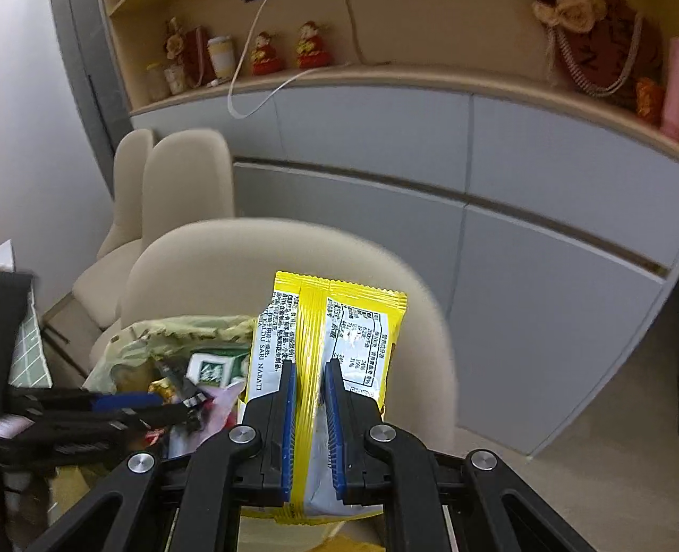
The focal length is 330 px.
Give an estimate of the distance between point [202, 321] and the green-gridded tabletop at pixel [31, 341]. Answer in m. It's about 0.37 m.
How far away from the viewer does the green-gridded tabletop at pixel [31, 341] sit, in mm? Roughly 344 mm from the viewpoint.
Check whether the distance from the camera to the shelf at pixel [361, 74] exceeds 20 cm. Yes.
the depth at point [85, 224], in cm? Somewhere near 165 cm.
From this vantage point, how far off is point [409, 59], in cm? That's 68 cm.
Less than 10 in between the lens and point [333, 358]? Yes.
